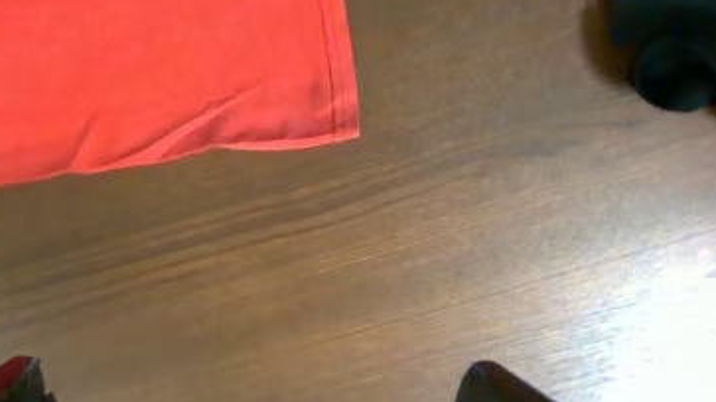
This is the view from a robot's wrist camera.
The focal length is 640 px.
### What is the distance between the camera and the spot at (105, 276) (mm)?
The spot at (105, 276) lies at roughly 405 millimetres from the camera.

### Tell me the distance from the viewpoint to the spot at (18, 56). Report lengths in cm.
The distance between the lens and the spot at (18, 56) is 38.0 centimetres.

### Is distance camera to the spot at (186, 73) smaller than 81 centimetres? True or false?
true

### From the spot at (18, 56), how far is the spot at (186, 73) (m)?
The distance from the spot at (18, 56) to the spot at (186, 73) is 0.111 metres.

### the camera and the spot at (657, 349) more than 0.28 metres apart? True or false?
true

